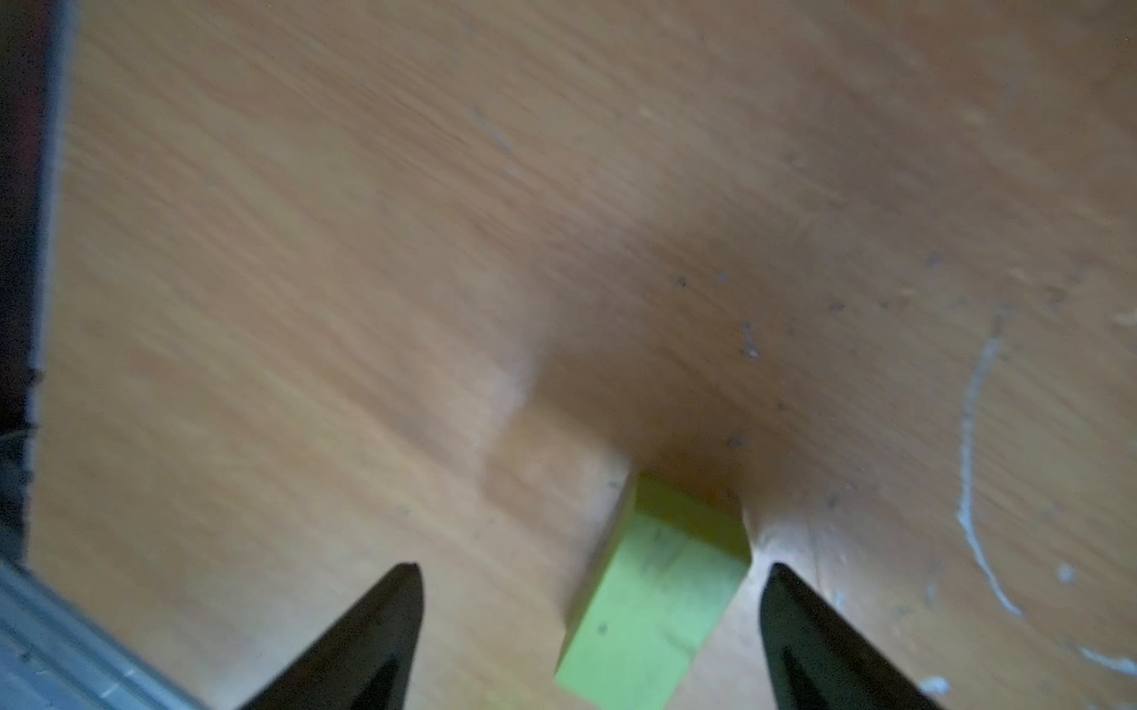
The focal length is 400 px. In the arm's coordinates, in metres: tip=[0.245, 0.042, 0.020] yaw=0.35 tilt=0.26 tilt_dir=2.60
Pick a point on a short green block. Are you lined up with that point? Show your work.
Short green block: at (658, 602)
Going straight down, the gripper lands at: (592, 531)
Offset right in the image ≈ 0.019 m
Offset up in the image ≈ -0.006 m
Image right, in the arm's axes = (cos(yaw), sin(yaw)) = (cos(0.35), sin(0.35)) = (0.939, 0.343)
Image up, in the arm's axes = (-sin(yaw), cos(yaw)) = (-0.343, 0.939)
Move = offset right × image right + offset up × image up = 0.019 × (0.939, 0.343) + (-0.006) × (-0.343, 0.939) = (0.020, 0.001) m
Target = tip + move = (0.245, 0.042) + (0.020, 0.001) = (0.265, 0.043) m
Length of the move = √(0.020² + 0.001²) = 0.02002 m
Lined up (within 0.02 m)? 0.02002 ≥ 0.02, so no
